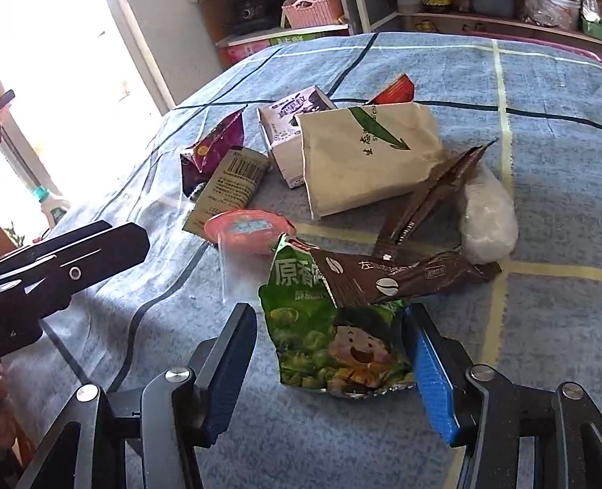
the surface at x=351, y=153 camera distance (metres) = 0.159
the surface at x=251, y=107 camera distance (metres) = 0.327
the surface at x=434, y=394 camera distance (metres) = 0.077
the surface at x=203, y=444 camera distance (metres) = 0.065
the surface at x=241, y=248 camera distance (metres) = 0.158
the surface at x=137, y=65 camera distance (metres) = 1.083
